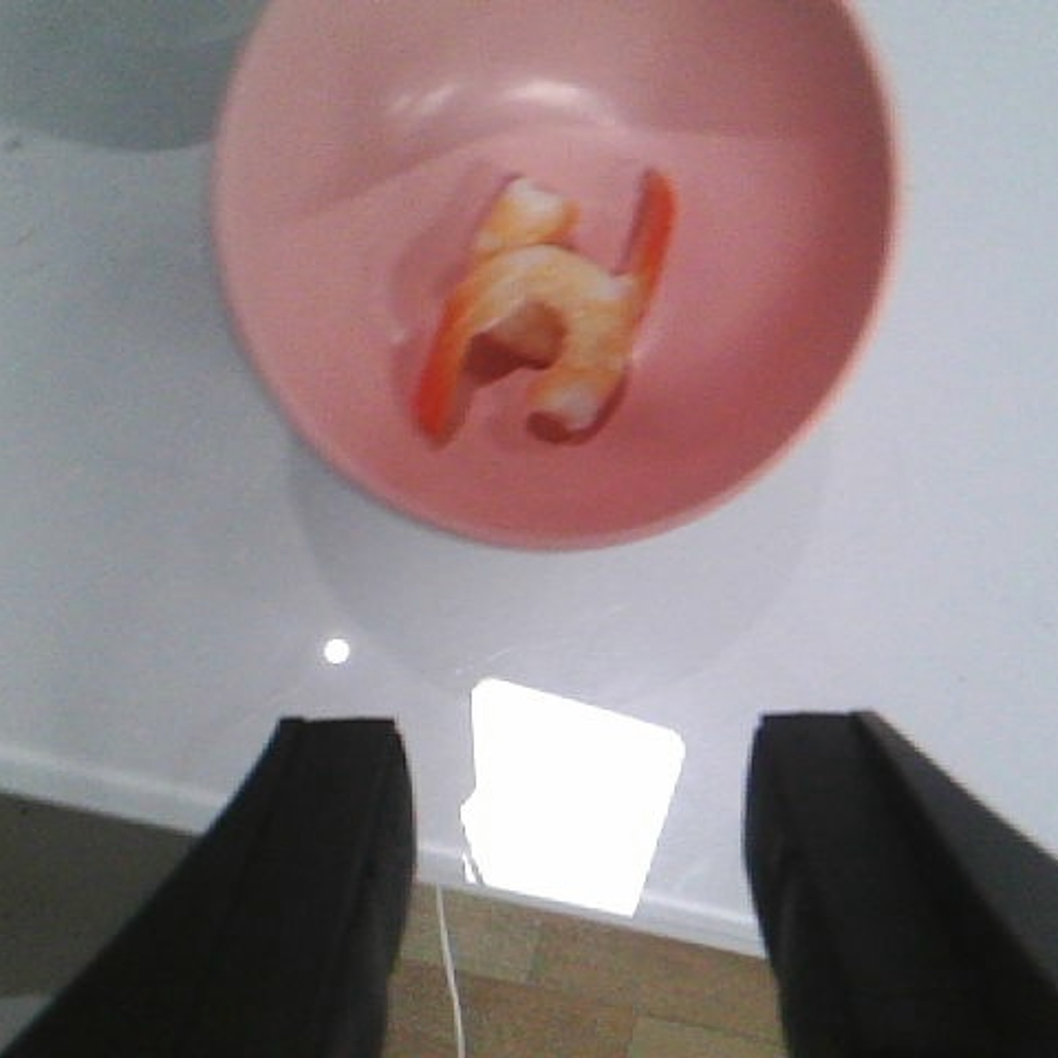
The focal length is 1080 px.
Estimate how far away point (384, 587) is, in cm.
27.3
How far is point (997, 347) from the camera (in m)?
0.29
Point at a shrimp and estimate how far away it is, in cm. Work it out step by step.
Position in the image: (569, 314)
Edge pixels: (465, 276), (633, 336)
Apparent size = sqrt((633 - 465)**2 + (336 - 276)**2) = 178 px
True size ~ 4.2 cm
Distance from the camera = focal length * true size / apparent size = 1080 * 4.2 / 178 = 25.5 cm
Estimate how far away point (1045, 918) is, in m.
0.08
